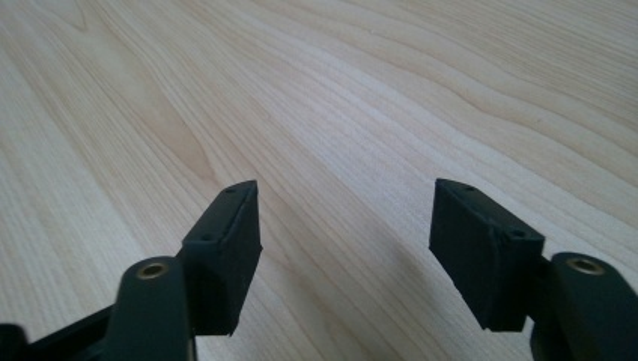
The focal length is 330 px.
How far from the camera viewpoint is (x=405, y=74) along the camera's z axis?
15.7 centimetres

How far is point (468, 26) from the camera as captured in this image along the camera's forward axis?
169mm

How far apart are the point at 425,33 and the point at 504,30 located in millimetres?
40

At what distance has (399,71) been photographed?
0.521 feet

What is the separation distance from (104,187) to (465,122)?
160 mm

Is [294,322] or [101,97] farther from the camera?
[101,97]

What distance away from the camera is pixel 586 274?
61 mm

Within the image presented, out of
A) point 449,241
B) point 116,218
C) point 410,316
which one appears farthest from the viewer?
point 116,218

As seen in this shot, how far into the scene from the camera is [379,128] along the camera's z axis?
5.68 inches

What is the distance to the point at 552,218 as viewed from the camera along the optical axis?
0.394ft

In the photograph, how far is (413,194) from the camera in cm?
12.9

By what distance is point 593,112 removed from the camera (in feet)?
0.459

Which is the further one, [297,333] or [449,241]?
[297,333]

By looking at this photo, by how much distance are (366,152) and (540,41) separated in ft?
0.357

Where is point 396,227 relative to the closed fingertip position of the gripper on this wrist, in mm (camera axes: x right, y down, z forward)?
(21, 9, 11)

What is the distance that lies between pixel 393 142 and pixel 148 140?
11.2 cm

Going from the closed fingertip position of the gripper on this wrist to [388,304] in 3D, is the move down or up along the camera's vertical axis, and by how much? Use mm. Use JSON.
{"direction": "down", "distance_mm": 34}

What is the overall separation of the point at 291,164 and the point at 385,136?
0.141 ft

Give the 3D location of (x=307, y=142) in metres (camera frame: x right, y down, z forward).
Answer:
(-0.004, -0.017, 0.144)

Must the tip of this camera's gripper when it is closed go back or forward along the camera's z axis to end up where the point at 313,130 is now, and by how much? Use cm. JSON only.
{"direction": "forward", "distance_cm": 3.4}

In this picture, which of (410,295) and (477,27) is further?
(477,27)

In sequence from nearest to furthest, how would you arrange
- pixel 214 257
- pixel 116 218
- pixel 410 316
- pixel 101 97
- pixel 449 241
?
pixel 214 257 < pixel 449 241 < pixel 410 316 < pixel 116 218 < pixel 101 97

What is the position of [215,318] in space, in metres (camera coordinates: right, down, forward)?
(-0.022, 0.030, 0.071)

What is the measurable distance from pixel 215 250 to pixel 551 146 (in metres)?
0.138

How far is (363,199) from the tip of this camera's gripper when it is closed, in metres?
0.020

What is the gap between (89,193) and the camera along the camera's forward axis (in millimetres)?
141

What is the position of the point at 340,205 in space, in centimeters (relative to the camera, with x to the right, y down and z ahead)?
(0.9, 0.9, 12.9)
